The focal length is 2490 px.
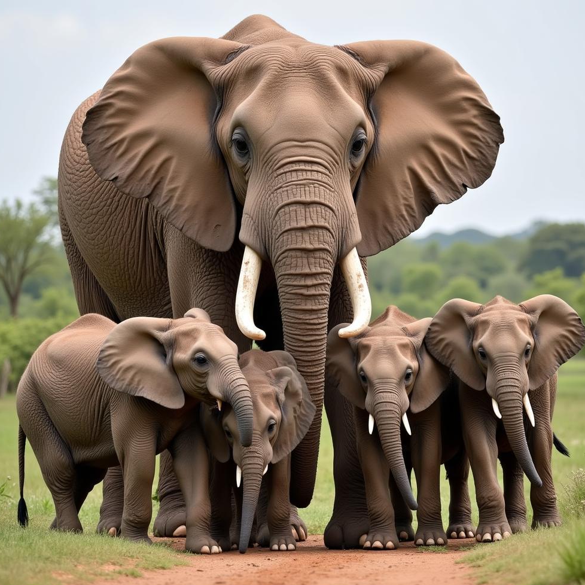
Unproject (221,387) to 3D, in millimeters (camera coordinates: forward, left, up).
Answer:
(16095, 462, -612)

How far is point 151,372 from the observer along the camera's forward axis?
1683cm

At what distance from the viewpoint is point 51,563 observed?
13823 millimetres

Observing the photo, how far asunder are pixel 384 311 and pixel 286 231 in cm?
250

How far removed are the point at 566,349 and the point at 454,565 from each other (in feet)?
12.2

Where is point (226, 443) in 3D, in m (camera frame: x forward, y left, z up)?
(16.97, 0.45, -1.03)

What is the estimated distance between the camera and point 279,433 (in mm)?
16986

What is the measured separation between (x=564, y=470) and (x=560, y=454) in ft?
22.1

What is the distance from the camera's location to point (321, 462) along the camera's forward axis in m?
38.8

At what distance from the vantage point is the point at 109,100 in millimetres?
19262

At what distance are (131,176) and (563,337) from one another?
3.50 m

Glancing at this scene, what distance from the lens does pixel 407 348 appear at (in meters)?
17.7

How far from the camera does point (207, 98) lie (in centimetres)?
1868

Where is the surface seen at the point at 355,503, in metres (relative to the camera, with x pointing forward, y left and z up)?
(18.58, -0.47, -1.57)

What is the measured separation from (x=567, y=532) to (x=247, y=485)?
2738 millimetres

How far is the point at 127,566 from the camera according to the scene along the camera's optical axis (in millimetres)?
14691

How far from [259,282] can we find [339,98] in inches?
70.6

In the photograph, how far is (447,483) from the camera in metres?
31.9
